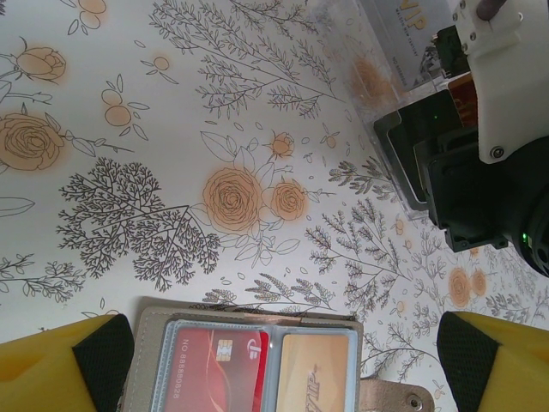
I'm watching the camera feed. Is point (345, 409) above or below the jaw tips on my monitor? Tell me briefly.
Point (345, 409) appears below the jaw tips in the picture.
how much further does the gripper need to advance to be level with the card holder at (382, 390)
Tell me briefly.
Around 9.0 cm forward.
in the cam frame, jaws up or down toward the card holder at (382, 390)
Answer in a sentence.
Head down to aim at the card holder at (382, 390).
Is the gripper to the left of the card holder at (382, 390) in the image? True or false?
true
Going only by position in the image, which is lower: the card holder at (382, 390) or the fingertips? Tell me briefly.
The card holder at (382, 390) is lower in the image.
